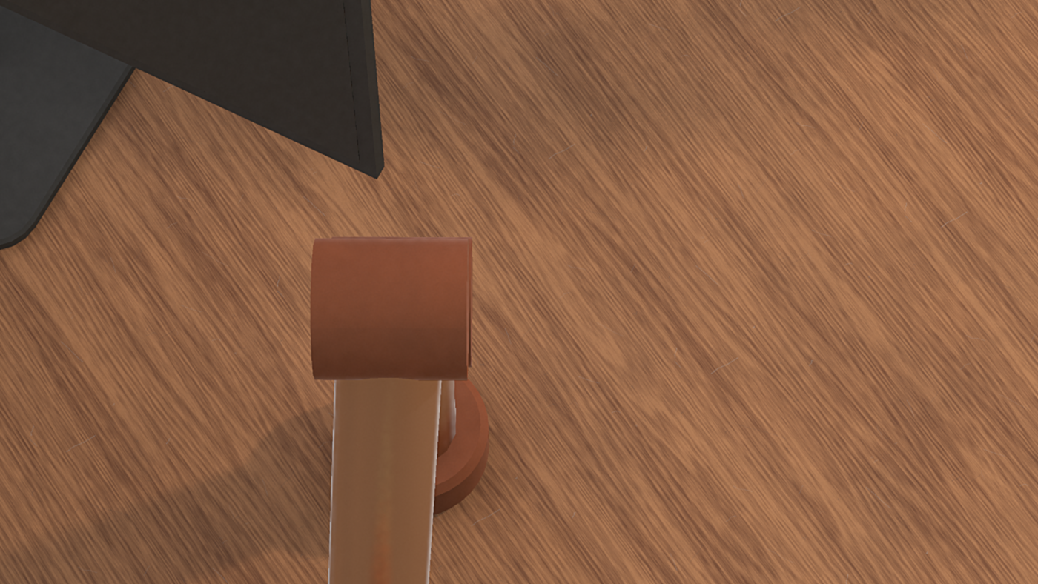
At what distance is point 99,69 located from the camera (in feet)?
5.474

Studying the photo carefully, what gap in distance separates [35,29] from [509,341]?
31.5 cm

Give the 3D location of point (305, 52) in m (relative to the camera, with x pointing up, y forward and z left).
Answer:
(0.110, 1.422, 0.099)

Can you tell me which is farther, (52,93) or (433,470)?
(52,93)

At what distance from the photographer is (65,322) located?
5.312ft

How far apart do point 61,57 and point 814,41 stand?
0.410 meters

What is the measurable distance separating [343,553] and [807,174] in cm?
40.9

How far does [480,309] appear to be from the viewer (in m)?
1.623

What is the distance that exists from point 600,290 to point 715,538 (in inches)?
5.88

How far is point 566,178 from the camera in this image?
165.4cm

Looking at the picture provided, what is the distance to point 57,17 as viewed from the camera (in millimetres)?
1526

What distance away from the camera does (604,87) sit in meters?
1.676

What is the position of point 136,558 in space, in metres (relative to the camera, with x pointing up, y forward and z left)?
(-0.135, 1.567, 0.194)

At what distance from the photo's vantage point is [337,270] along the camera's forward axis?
127.3 cm

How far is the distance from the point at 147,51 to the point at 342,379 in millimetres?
284

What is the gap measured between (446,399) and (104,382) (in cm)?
21.2

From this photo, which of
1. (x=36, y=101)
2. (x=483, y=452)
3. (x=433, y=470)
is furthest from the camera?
(x=36, y=101)

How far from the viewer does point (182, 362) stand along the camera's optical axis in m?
1.610

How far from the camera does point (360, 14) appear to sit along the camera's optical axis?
1360 mm

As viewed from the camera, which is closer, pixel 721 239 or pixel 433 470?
pixel 433 470

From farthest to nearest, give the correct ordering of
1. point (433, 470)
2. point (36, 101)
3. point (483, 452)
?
1. point (36, 101)
2. point (483, 452)
3. point (433, 470)

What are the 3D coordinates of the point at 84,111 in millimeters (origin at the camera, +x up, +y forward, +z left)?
(97, 1658, 234)

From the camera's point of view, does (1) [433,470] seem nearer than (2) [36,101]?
Yes
